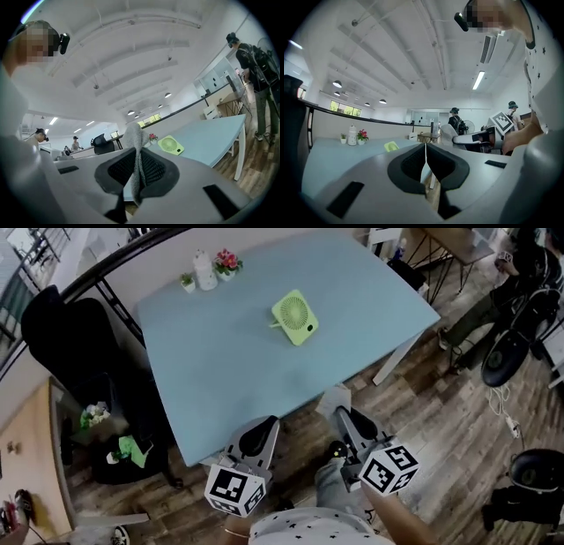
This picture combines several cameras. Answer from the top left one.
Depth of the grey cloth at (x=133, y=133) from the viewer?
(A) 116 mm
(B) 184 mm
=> (A) 116 mm
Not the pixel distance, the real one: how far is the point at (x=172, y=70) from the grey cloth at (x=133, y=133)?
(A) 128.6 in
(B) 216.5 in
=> (B) 216.5 in
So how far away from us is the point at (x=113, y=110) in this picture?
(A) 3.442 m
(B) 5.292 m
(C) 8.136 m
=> (B) 5.292 m
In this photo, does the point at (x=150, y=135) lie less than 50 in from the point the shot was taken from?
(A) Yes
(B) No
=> (A) Yes
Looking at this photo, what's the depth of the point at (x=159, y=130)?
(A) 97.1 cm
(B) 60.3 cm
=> (A) 97.1 cm
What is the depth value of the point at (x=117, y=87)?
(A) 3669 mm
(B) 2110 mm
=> (A) 3669 mm
